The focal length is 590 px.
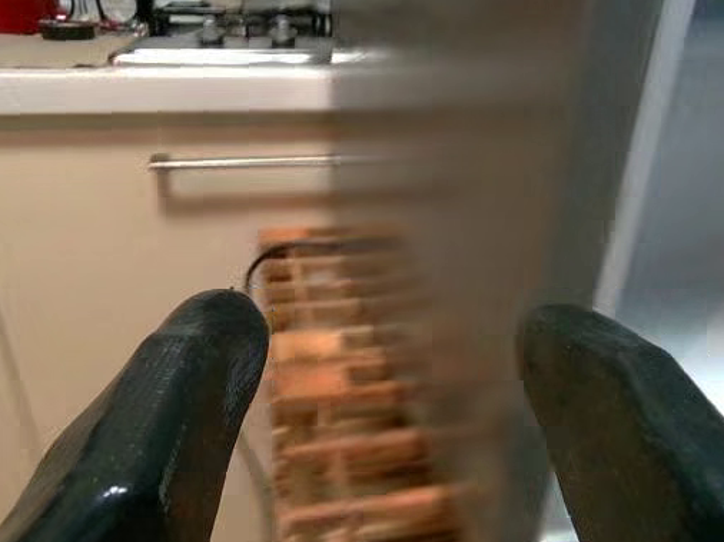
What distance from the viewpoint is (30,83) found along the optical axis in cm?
52.3

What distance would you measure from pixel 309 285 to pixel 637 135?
1.297 ft

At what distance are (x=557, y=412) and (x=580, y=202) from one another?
11.1 cm

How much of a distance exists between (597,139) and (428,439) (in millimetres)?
225

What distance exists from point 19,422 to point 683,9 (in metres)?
0.806

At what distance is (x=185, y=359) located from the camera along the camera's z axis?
0.235ft

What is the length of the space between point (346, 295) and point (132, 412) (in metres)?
0.467

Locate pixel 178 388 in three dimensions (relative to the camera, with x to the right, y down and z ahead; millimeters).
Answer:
(-21, 14, 67)

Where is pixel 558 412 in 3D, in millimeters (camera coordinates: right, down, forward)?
(30, 22, 90)

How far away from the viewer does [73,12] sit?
3.070 ft

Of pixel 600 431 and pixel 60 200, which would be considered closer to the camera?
pixel 600 431

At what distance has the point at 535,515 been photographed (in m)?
0.249

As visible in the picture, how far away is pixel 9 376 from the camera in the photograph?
2.230 feet

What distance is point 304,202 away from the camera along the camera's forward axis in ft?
2.059

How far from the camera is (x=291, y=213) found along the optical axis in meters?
0.631

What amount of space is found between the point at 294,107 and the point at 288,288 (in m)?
0.181

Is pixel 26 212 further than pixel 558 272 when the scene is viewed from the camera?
Yes

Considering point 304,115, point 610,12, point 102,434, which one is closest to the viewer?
point 102,434

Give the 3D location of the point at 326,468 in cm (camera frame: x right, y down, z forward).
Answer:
(-2.1, 12.0, 35.2)

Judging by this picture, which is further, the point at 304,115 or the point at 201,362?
the point at 304,115

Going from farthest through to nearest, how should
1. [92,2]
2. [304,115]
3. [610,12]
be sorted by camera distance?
[92,2] → [304,115] → [610,12]

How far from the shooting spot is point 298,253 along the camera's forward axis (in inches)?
23.55

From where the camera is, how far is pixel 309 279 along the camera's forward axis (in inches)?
21.92
